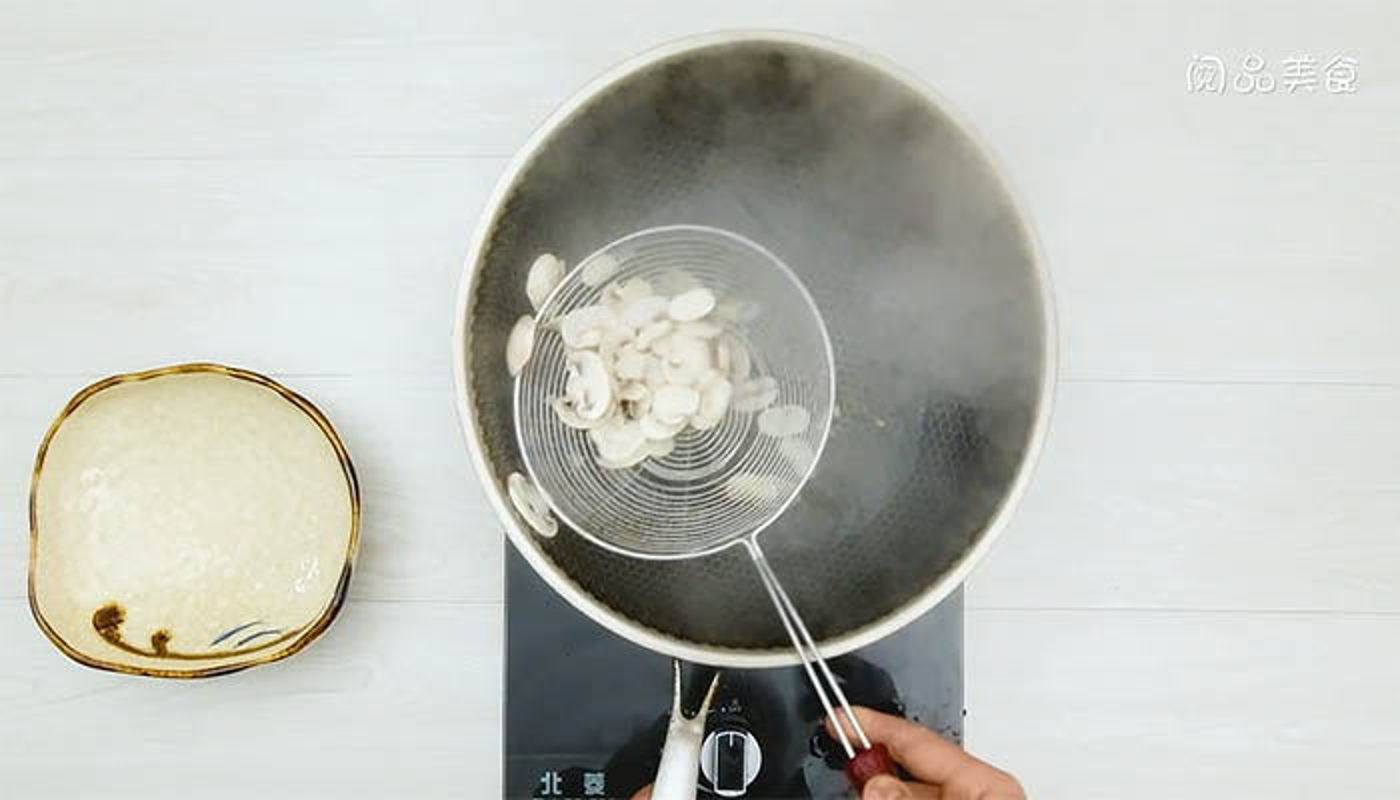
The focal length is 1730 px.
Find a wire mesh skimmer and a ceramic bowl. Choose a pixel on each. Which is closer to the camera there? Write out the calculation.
Wire mesh skimmer: pixel (699, 463), depth ≈ 86.9 cm
Ceramic bowl: pixel (191, 525), depth ≈ 98.1 cm
Comparison: 86.9 < 98.1
Answer: wire mesh skimmer
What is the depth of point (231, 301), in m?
1.000
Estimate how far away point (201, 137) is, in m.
1.005
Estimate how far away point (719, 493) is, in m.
0.865
